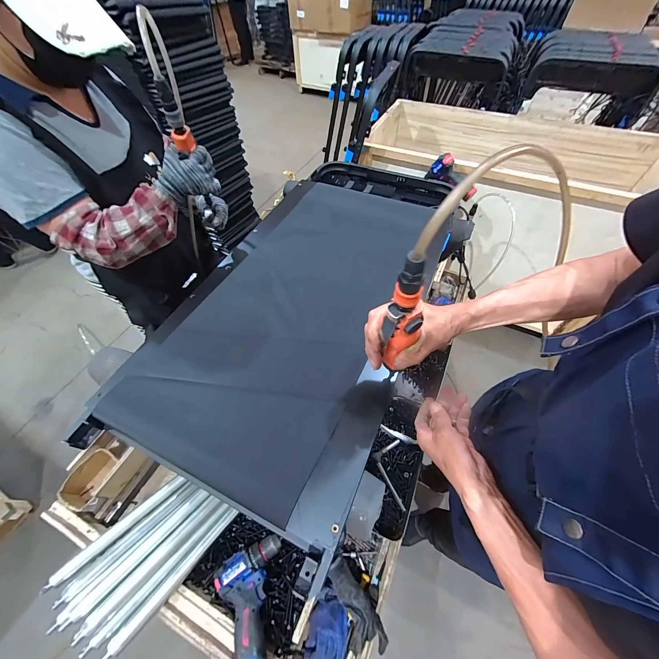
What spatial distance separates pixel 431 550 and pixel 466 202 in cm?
132.3

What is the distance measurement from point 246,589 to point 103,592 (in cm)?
27.2

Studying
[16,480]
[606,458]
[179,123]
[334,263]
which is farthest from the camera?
[16,480]

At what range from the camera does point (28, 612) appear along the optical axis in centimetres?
102.2

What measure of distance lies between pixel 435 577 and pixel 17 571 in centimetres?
157.0

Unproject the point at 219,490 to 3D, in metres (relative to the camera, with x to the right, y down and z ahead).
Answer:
(-0.167, 0.242, 0.424)

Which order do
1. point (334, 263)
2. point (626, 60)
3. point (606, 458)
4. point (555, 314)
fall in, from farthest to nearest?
point (626, 60)
point (334, 263)
point (555, 314)
point (606, 458)

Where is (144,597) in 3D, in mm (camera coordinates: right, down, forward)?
(-364, 528, 553)

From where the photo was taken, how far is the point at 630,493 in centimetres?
20.5

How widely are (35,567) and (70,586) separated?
91.4 centimetres

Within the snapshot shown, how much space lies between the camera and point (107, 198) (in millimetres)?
585

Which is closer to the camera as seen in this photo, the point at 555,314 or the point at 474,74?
the point at 555,314

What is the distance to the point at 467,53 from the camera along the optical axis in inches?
51.46

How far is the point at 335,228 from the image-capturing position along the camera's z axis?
731mm

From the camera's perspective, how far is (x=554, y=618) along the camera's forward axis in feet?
0.904

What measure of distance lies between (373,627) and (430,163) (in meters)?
1.422

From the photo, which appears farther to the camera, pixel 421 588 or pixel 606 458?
pixel 421 588

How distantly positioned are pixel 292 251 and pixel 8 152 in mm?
506

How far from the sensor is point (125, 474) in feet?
2.355

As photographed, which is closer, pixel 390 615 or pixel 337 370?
pixel 337 370

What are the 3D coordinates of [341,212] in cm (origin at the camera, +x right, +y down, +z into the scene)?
(3.2, -31.9, 76.4)

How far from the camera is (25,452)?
1.398 m

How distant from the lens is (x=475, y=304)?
15.11 inches
